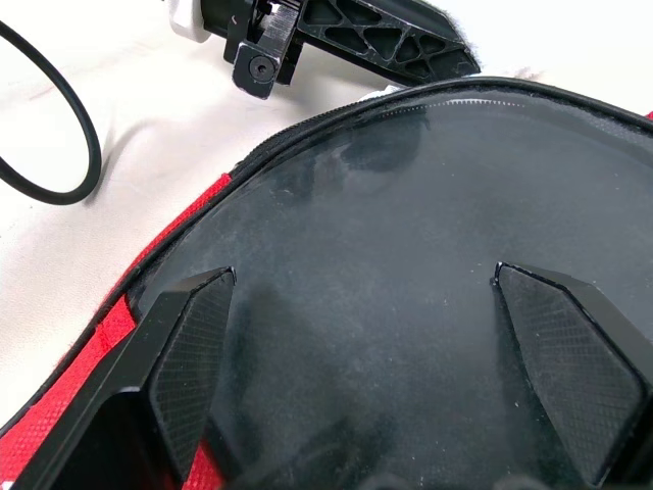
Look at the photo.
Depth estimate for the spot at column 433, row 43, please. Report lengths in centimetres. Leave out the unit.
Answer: 14.7
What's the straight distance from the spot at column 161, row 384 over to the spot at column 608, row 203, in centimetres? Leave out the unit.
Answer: 12.7
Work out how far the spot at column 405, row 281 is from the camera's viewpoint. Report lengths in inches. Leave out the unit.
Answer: 4.4
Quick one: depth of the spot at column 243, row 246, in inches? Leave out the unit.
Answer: 4.7
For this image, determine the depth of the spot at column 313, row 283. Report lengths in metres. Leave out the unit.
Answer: 0.114
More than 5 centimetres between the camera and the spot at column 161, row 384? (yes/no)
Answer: yes
